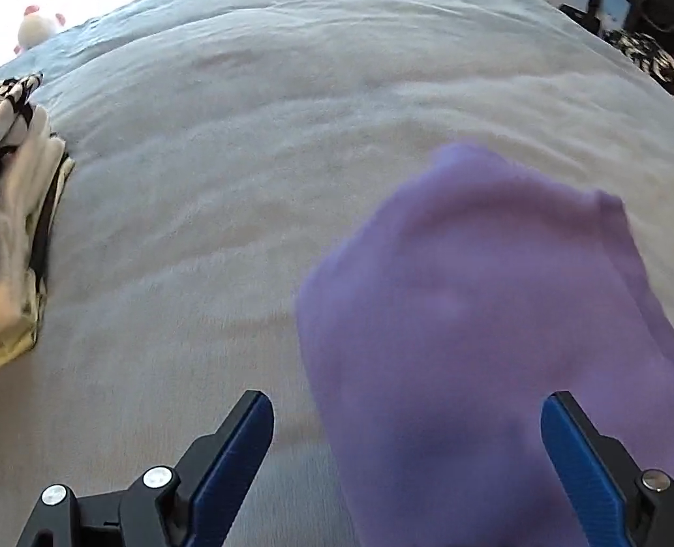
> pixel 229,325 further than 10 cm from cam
yes
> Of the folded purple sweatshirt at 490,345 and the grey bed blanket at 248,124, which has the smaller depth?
folded purple sweatshirt
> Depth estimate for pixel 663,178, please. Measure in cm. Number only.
31.5
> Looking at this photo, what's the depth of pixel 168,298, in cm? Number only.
25.8
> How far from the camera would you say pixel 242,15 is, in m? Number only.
0.536
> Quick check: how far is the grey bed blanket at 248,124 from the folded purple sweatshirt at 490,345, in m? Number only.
0.315
